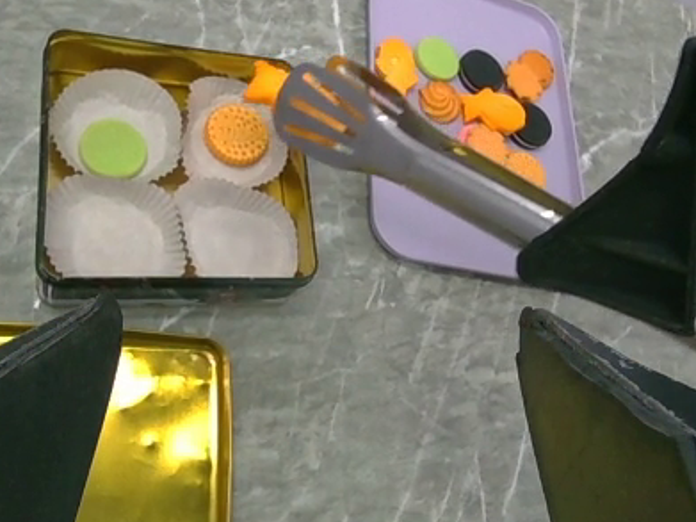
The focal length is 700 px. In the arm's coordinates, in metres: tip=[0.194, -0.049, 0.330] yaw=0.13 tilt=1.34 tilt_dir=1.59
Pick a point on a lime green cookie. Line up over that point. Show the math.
Lime green cookie: pixel (111, 146)
Where the gripper would land: (106, 466)
Gap right in the picture: about -0.030 m
Gap up in the picture: about 0.203 m
Picture right, in the arm's axes = (cos(yaw), sin(yaw)) = (cos(0.13), sin(0.13)) = (0.992, 0.130)
Picture up, in the arm's axes = (-sin(yaw), cos(yaw)) = (-0.130, 0.992)
Move = gap right * picture right + gap up * picture up = -0.030 * (0.992, 0.130) + 0.203 * (-0.130, 0.992) = (-0.056, 0.197) m
Target = tip + move = (0.194, -0.049) + (-0.056, 0.197) = (0.138, 0.148) m
Length of the move = sqrt((-0.056)^2 + 0.197^2) = 0.205 m
Lined up to begin with (within 0.02 m)? 0.205 >= 0.02, so no
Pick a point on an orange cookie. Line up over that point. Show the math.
Orange cookie: pixel (234, 129)
Where the gripper would land: (106, 466)
Gap right in the picture: about 0.052 m
Gap up in the picture: about 0.238 m
Picture right, in the arm's axes = (cos(yaw), sin(yaw)) = (cos(0.13), sin(0.13)) = (0.992, 0.130)
Picture up, in the arm's axes = (-sin(yaw), cos(yaw)) = (-0.130, 0.992)
Move = gap right * picture right + gap up * picture up = 0.052 * (0.992, 0.130) + 0.238 * (-0.130, 0.992) = (0.021, 0.243) m
Target = tip + move = (0.194, -0.049) + (0.021, 0.243) = (0.215, 0.194) m
Length of the move = sqrt(0.021^2 + 0.243^2) = 0.244 m
Lined up to begin with (within 0.02 m)? 0.244 >= 0.02, so no
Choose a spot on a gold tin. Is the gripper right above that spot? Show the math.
Gold tin: pixel (72, 54)
Where the gripper would land: (106, 466)
Gap right in the picture: about -0.066 m
Gap up in the picture: about 0.250 m
Picture right, in the arm's axes = (cos(yaw), sin(yaw)) = (cos(0.13), sin(0.13)) = (0.992, 0.130)
Picture up, in the arm's axes = (-sin(yaw), cos(yaw)) = (-0.130, 0.992)
Move = gap right * picture right + gap up * picture up = -0.066 * (0.992, 0.130) + 0.250 * (-0.130, 0.992) = (-0.098, 0.239) m
Target = tip + move = (0.194, -0.049) + (-0.098, 0.239) = (0.096, 0.190) m
Length of the move = sqrt((-0.098)^2 + 0.239^2) = 0.258 m
Lined up (within 0.02 m)? 0.258 >= 0.02, so no
